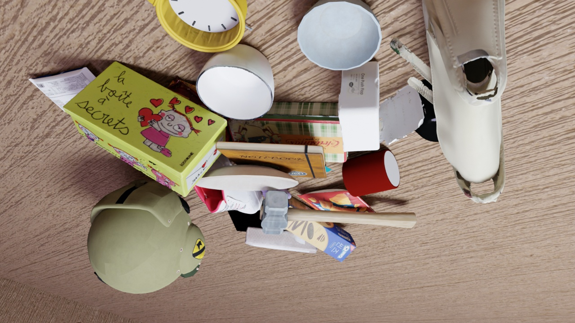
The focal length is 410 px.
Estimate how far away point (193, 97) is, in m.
0.692
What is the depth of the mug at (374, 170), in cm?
77.5
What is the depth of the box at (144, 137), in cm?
65.2
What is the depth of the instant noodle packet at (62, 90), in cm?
73.1
